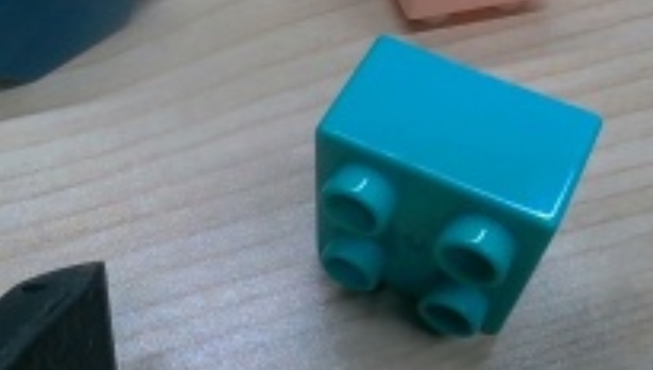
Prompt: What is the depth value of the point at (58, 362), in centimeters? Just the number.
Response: 7.1

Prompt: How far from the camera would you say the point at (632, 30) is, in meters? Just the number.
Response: 0.145

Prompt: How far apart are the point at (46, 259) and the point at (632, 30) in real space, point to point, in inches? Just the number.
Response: 4.8

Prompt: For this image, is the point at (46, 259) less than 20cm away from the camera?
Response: Yes

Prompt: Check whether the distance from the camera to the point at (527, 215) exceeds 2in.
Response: Yes

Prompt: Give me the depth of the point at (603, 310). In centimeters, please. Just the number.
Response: 10.9

